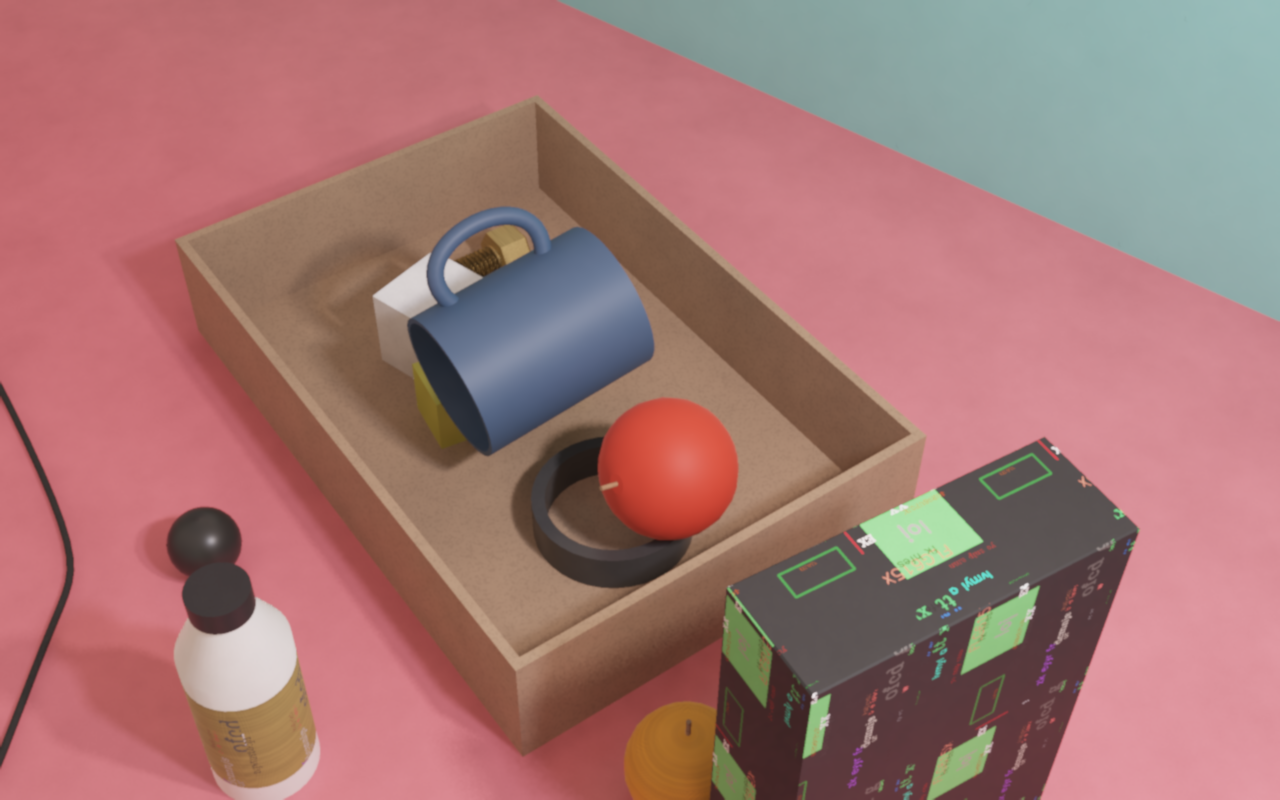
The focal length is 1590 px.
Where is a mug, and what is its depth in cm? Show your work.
Location: (527, 330)
Edges: (463, 220), (573, 405)
Apparent size = sqrt((573 - 463)^2 + (405 - 220)^2) = 215 px
Actual size: about 11.6 cm
Depth = focal length * actual size / apparent size = 1590 * 11.6 / 215 = 85.8 cm
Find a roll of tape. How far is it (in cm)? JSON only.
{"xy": [582, 556], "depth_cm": 85.0}
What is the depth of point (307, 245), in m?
1.013
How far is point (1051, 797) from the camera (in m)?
0.782
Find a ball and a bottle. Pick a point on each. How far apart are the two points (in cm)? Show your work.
Ball: at (203, 539), depth: about 84.4 cm
Bottle: at (245, 687), depth: about 70.8 cm
Gap in the image plane: about 7.8 cm
Depth gap = 84.4 - 70.8 = 13.6 cm
Distance = sqrt(gap in the image plane^2 + depth gap^2) = sqrt(7.8^2 + 13.6^2) = 15.7 cm
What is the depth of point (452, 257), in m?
1.055
